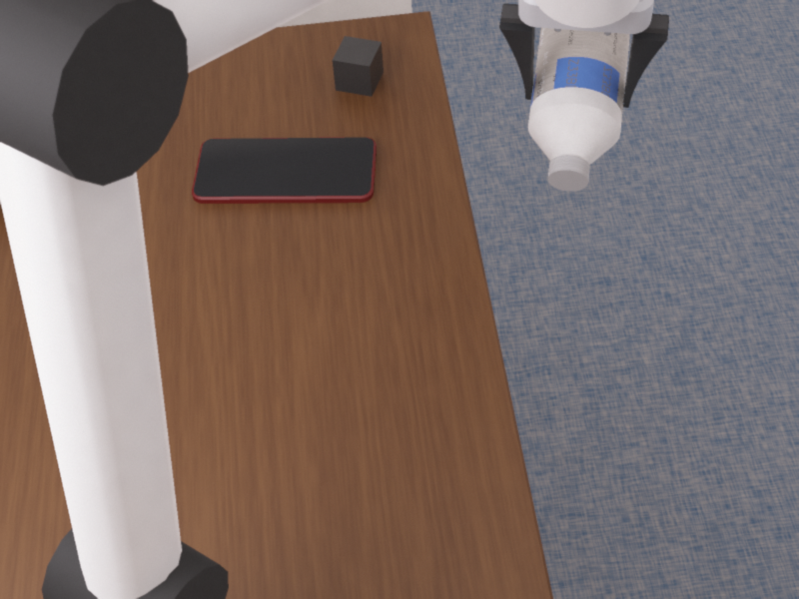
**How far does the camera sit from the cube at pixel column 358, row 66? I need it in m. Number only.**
1.04

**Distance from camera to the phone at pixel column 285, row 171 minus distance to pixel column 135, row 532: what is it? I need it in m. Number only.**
0.46

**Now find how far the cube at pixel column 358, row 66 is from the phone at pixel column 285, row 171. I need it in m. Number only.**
0.12

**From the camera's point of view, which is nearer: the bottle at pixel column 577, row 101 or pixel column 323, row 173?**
bottle at pixel column 577, row 101

